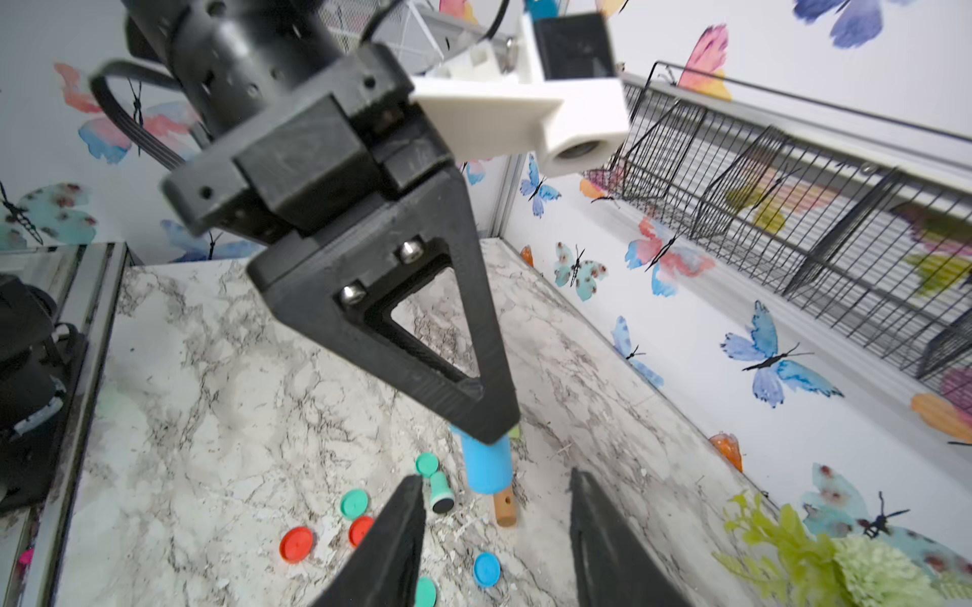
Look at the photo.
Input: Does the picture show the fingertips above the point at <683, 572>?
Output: Yes.
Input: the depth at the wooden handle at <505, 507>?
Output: ~359 millimetres.
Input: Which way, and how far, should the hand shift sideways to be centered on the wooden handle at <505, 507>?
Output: 17 millimetres right.
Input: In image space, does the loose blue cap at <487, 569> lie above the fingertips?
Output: No.
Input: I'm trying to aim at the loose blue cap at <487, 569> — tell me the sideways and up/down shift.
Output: 2 millimetres left / 283 millimetres down.
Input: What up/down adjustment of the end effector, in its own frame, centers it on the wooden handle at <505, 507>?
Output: 254 millimetres down.
